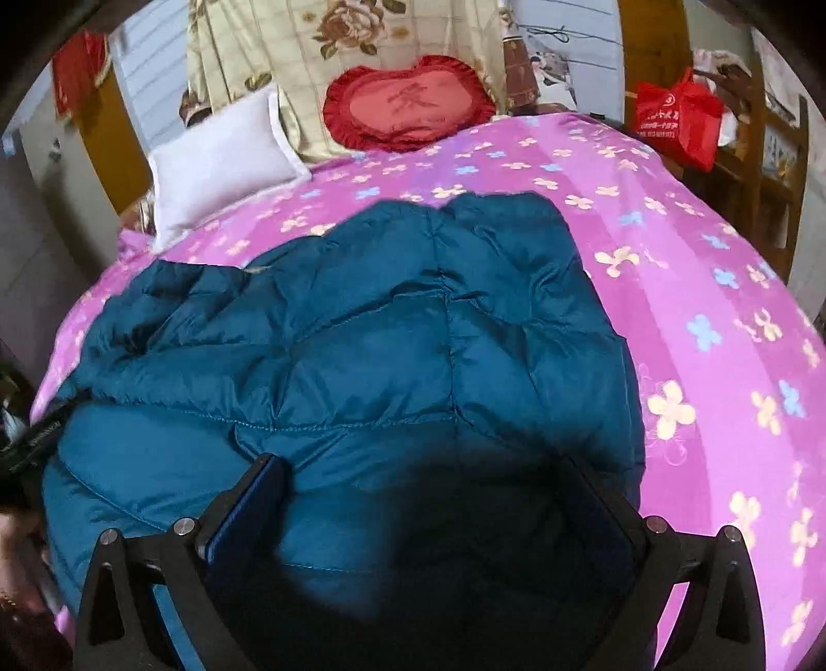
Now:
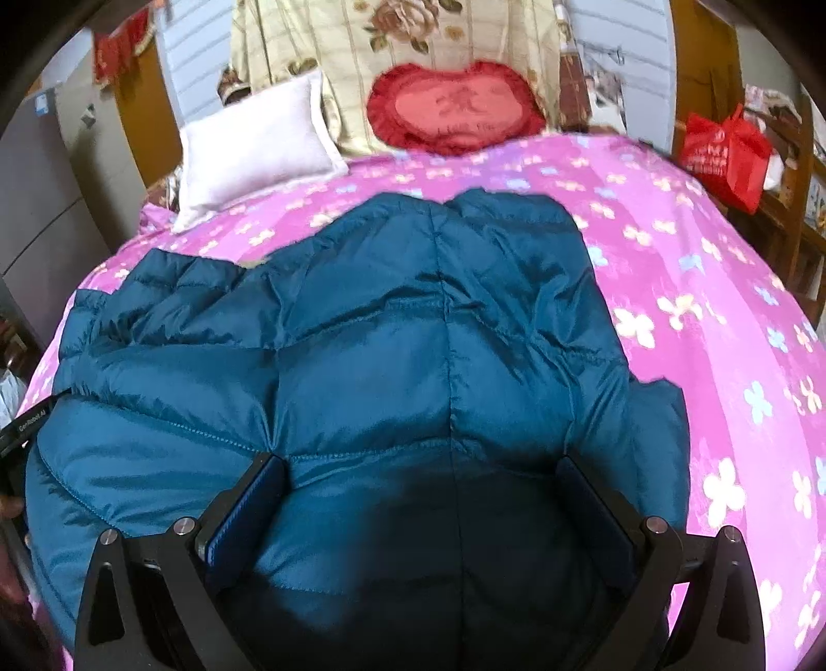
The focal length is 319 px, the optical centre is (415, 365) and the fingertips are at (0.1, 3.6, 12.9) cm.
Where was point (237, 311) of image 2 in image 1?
[247, 313]
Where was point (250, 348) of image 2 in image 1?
[260, 346]
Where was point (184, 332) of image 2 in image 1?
[198, 337]
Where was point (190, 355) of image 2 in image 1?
[204, 357]
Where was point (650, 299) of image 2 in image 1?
[588, 255]
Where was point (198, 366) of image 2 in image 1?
[212, 366]
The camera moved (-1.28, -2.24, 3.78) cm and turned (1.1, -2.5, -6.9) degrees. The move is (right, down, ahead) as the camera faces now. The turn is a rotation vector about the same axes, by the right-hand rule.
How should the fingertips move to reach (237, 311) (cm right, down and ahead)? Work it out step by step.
Match in image 1: (247, 313)
Lens distortion: too large to triangulate
Depth by eye ≈ 16.1 cm
Right of the camera ≈ -10.2 cm
Down from the camera ≈ -3.1 cm
Offset = (right, down, depth) - fingertips = (-10.2, -3.1, 16.1) - (0.1, 3.6, 12.9) = (-10.3, -6.7, 3.2) cm
Between the fingers? no
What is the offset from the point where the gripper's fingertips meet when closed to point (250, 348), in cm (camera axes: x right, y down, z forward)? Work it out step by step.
Match in image 1: (260, 346)
Lens distortion: too large to triangulate
Depth by eye ≈ 15.0 cm
Right of the camera ≈ -8.6 cm
Down from the camera ≈ -0.9 cm
Offset = (right, down, depth) - fingertips = (-8.6, -0.9, 15.0) - (0.1, 3.6, 12.9) = (-8.7, -4.5, 2.1) cm
Between the fingers? no
